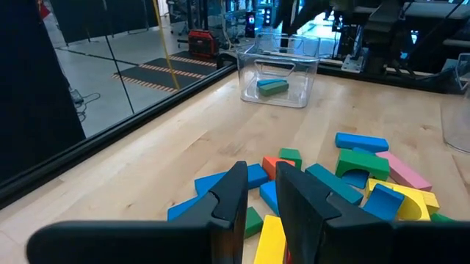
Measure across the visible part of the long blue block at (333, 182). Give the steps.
Real size ≈ 7.2 cm
Opposite edges: (310, 166), (361, 201)
Size in the image = √((361 − 310)² + (201 − 166)²) = 62 px
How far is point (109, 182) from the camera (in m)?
0.304
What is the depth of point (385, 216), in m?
0.251
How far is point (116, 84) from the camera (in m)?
2.834
